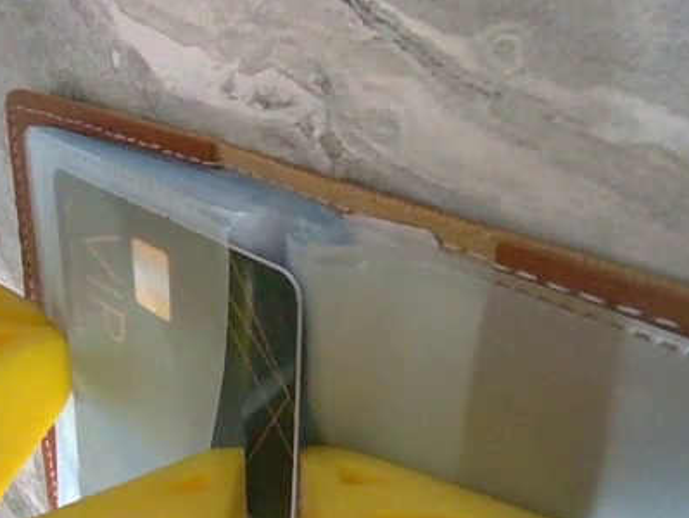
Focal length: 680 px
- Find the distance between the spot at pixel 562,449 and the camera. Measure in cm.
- Maybe 7.0 centimetres.
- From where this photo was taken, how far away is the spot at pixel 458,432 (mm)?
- Approximately 77 millimetres.
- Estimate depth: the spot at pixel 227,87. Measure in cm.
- Around 9.0 centimetres.
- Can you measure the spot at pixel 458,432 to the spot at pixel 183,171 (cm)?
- That's roughly 5.0 centimetres.
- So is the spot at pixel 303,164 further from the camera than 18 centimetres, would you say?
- no
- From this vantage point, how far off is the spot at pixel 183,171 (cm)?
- About 9.4 centimetres.
